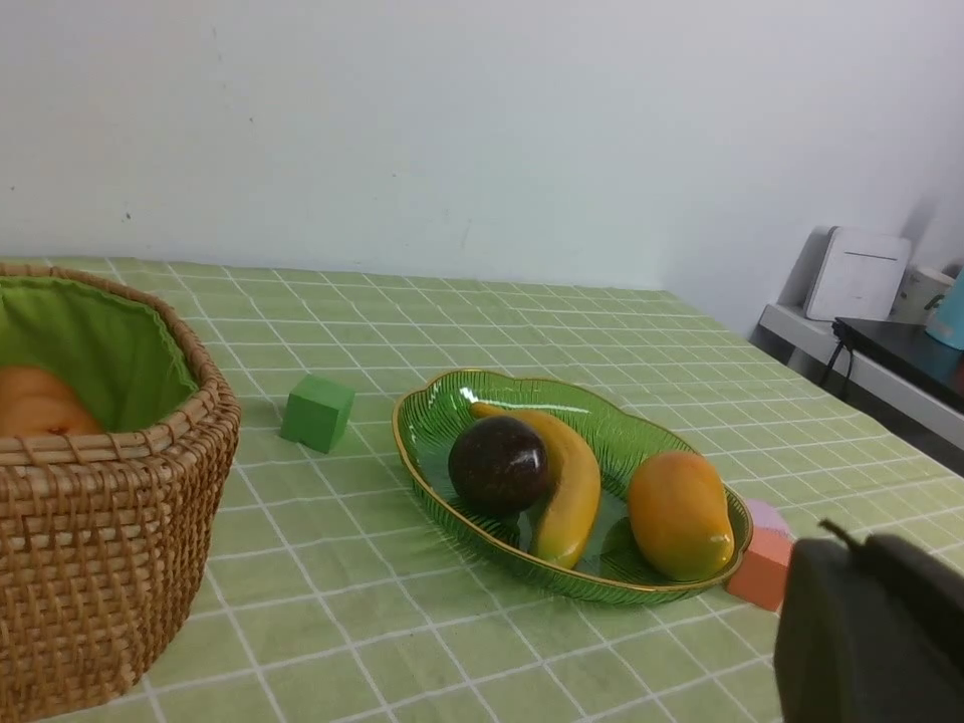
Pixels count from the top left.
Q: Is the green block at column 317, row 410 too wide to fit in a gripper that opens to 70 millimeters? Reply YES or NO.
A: NO
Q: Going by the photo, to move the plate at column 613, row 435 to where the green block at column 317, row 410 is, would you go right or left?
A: left
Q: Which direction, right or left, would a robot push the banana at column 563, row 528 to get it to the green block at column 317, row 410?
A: left
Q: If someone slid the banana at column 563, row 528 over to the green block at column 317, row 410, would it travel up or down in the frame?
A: up
